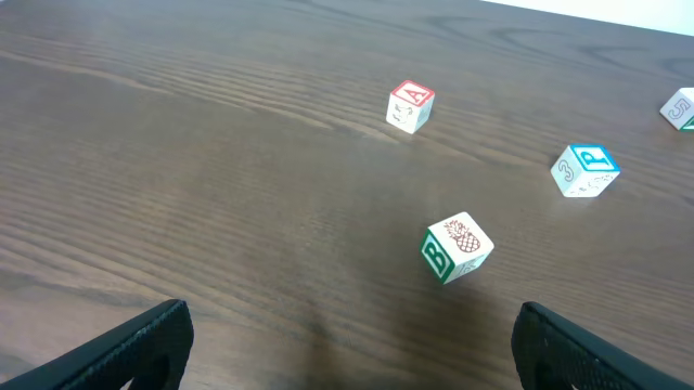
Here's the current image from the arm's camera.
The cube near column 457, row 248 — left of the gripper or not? No.
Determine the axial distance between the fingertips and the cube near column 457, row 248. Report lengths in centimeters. 10.4 centimetres.
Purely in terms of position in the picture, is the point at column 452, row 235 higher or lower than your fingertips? Higher.
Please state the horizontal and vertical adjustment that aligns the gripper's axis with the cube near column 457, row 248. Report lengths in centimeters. Right: 6.4 centimetres, down: 4.8 centimetres.
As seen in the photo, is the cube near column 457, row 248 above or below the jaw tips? Above.
